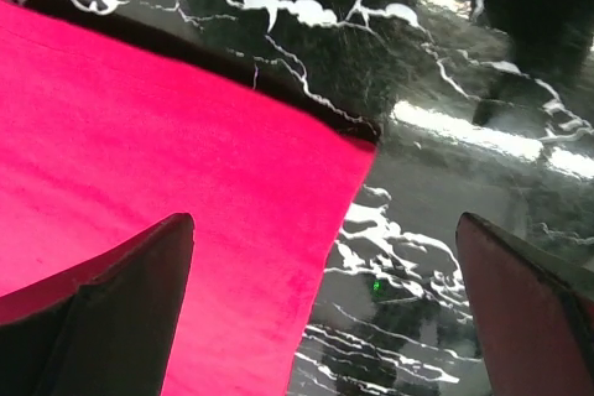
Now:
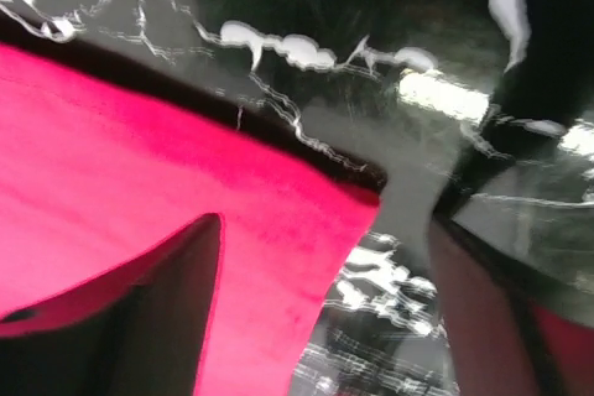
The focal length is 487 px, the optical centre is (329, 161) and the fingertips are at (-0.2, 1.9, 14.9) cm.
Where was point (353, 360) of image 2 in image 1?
[352, 335]
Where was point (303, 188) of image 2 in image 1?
[309, 141]
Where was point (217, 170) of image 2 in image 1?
[234, 128]
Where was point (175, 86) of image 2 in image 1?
[202, 52]
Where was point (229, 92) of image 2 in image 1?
[248, 53]
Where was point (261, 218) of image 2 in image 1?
[271, 176]
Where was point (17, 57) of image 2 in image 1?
[67, 28]
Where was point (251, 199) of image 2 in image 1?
[263, 157]
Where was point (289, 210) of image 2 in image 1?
[296, 165]
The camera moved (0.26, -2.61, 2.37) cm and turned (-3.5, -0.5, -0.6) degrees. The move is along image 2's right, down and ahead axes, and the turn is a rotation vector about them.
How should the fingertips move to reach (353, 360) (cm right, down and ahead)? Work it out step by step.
Match in image 1: (352, 335)
Lens distortion: small
With the camera's turn undone = (352, 335) rotated by (3.5, 0.5, 0.6) degrees = (354, 302)
Parallax in y = 302 - 360 = -58 px
Pixels from centre = 302 - 161 = 141 px
Depth = (focal length × move down - pixels from centre × move ahead) / parallax = (487 × (-2.61) - 141 × 2.37) / (-58) = (-1271.07 - 334.17) / (-58) = -1605.24 / (-58) = 27.7 cm
Right of the camera = (x - centre x) × depth / focal length = (353 - 329) × 27.7 / 487 = 1.4 cm
Down from the camera = (y - centre y) × depth / focal length = (360 - 161) × 27.7 / 487 = 11.3 cm
From the fingertips = (right, down, depth) - fingertips = (1.4, 11.3, 27.7) - (-0.2, 1.9, 14.9) = (1.6, 9.4, 12.8) cm
Is that point where the fingertips would close? no
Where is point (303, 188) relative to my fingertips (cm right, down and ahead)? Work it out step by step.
Match in image 1: (309, 141)
Lens distortion: small
With the camera's turn undone = (309, 141) rotated by (3.5, 0.5, 0.6) degrees = (314, 111)
Parallax in y = 111 - 188 = -77 px
Pixels from centre = 111 - 161 = -50 px
Depth = (focal length × move down - pixels from centre × move ahead) / parallax = (487 × (-2.61) - (-50) × 2.37) / (-77) = (-1271.07 - (-118.5)) / (-77) = -1152.57 / (-77) = 15.0 cm
Right of the camera = (x - centre x) × depth / focal length = (303 - 329) × 15.0 / 487 = -0.8 cm
Down from the camera = (y - centre y) × depth / focal length = (188 - 161) × 15.0 / 487 = 0.8 cm
From the fingertips = (right, down, depth) - fingertips = (-0.8, 0.8, 15.0) - (-0.2, 1.9, 14.9) = (-0.6, -1.1, 0.1) cm
Is that point where the fingertips would close? maybe
